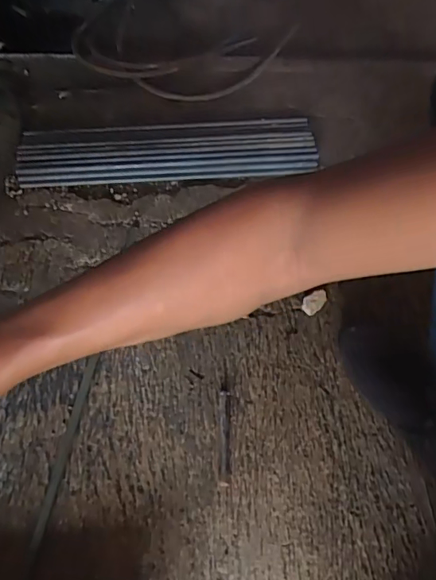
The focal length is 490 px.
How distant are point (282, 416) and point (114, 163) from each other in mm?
511

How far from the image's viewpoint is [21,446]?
607 mm

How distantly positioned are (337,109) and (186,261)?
783mm

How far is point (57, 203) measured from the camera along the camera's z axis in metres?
0.82

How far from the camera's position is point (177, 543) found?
55.5 cm

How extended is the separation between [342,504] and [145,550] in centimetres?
23.4

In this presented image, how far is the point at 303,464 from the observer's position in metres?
0.60

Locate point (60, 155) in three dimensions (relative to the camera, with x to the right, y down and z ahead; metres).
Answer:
(-0.270, -0.231, 0.856)

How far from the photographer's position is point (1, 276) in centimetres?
73.5

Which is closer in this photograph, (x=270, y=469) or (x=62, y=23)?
(x=270, y=469)

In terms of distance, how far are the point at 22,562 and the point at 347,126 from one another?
0.88 metres

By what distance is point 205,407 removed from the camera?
2.084ft

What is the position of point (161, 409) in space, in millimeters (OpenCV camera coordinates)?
(-71, 153, 632)

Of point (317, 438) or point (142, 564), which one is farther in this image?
point (317, 438)

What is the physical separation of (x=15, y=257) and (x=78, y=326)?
1.548ft

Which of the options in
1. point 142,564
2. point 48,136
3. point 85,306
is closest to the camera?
point 85,306

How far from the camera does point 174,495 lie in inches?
22.83

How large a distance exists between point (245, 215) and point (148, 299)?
86 mm

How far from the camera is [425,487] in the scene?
1.942 ft

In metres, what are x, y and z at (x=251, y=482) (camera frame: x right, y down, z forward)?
(0.040, 0.232, 0.590)

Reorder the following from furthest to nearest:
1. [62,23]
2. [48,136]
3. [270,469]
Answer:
1. [62,23]
2. [48,136]
3. [270,469]

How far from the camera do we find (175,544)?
1.817 ft

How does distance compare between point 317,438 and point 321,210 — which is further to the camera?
point 317,438
